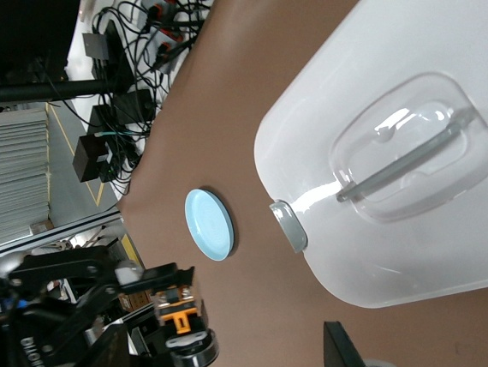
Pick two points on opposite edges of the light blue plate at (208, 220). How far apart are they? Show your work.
True size ≈ 18.1 cm
Opposite edges: (192, 190), (226, 257)
Apparent size = √((226 - 192)² + (257 - 190)²) = 75 px
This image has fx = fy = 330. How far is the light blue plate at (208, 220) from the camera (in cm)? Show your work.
Depth = focal length · true size / apparent size = 330 · 18.1 / 75 = 79.6 cm
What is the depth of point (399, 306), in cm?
49.0
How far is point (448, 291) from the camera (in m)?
0.274
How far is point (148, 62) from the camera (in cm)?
78.6
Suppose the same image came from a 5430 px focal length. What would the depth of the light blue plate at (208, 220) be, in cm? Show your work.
Depth = focal length · true size / apparent size = 5430 · 18.1 / 75 = 1310.4 cm
